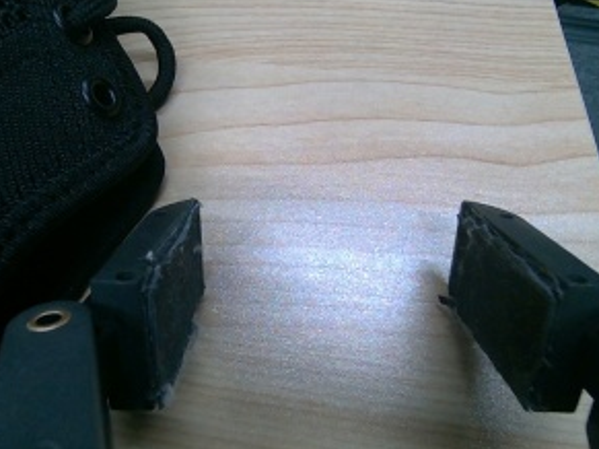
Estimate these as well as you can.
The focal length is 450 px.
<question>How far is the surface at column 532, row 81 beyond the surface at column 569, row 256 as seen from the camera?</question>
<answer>about 0.074 m</answer>
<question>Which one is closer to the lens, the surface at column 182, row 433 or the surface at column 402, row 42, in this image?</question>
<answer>the surface at column 182, row 433</answer>
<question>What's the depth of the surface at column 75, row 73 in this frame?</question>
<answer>about 0.097 m</answer>
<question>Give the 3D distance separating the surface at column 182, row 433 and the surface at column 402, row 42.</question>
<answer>about 0.136 m</answer>
